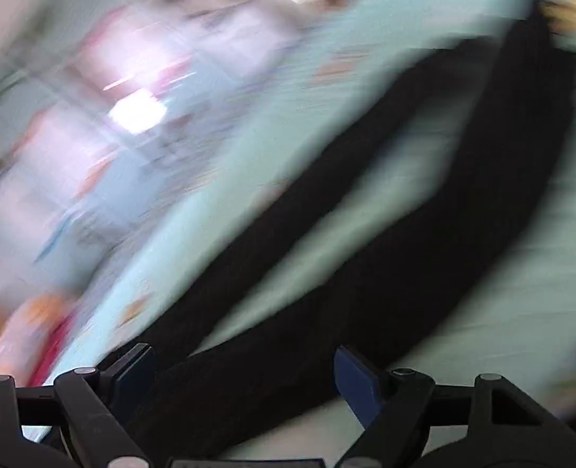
Can you see whether the point at (x=324, y=95) or the point at (x=56, y=28) is farther from the camera?
A. the point at (x=56, y=28)
B. the point at (x=324, y=95)
A
Relative to the point at (x=195, y=239), how far back does the point at (x=104, y=122) sit?
A. 5.8 feet
B. 9.3 feet
A
Tell me the distance from the viewpoint to the point at (x=176, y=139).
A. 4.6 feet
B. 8.1 feet
B
What's the distance to the point at (x=77, y=108) from the camera position?
A. 65.6 feet
B. 31.6 feet
C. 7.4 feet
D. 15.3 feet
C
What is the depth value of the point at (x=171, y=111)?
A. 7.8 feet
B. 3.7 feet
C. 16.8 feet
A
